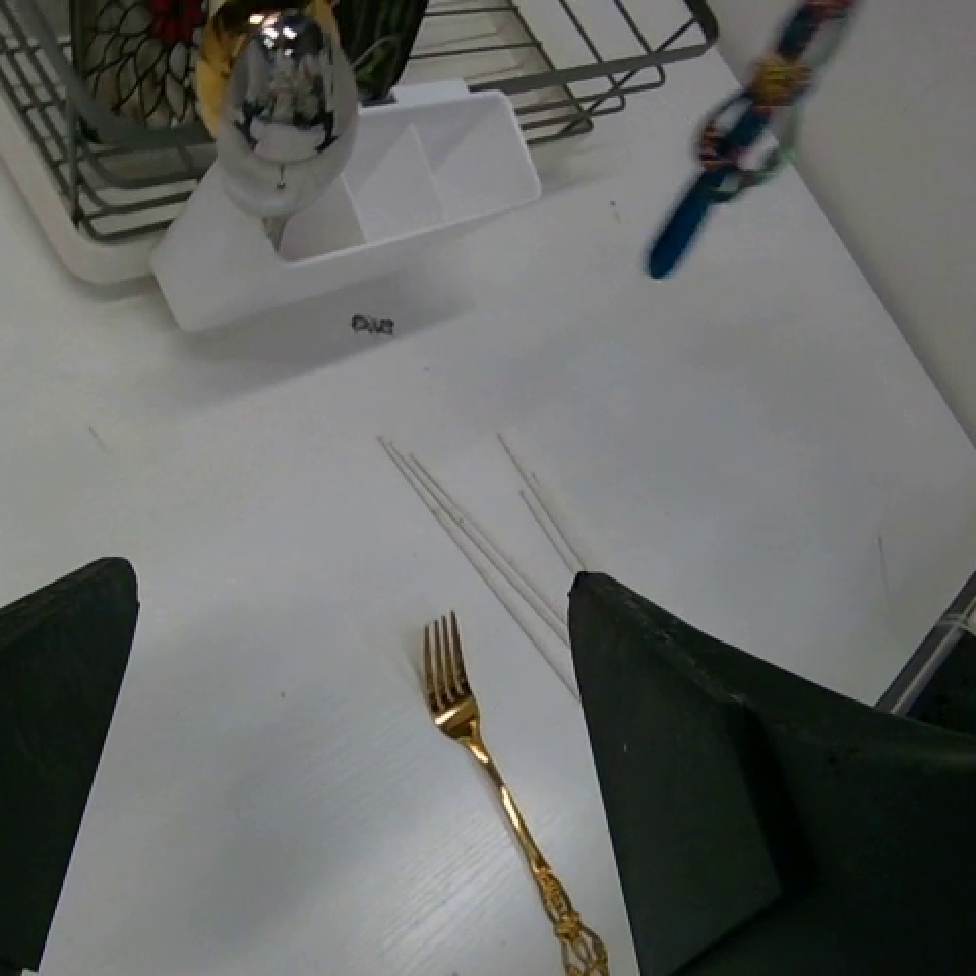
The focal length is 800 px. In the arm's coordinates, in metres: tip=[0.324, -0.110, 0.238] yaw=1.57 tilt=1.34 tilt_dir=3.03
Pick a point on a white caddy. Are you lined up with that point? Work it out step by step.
White caddy: at (236, 275)
Spot straight below the gripper: (134, 733)
Offset right in the image ~ -0.002 m
Offset up in the image ~ 0.157 m
Image right, in the arm's axes = (cos(yaw), sin(yaw)) = (cos(1.57), sin(1.57)) = (0.001, 1.000)
Image up, in the arm's axes = (-sin(yaw), cos(yaw)) = (-1.000, 0.001)
Move = offset right * image right + offset up * image up = -0.002 * (0.001, 1.000) + 0.157 * (-1.000, 0.001) = (-0.157, -0.002) m
New position = tip + move = (0.324, -0.110) + (-0.157, -0.002) = (0.167, -0.112) m
Distance to move = sqrt((-0.157)**2 + (-0.002)**2) = 0.157 m
Lined up (within 0.02 m)? 0.157 >= 0.02, so no
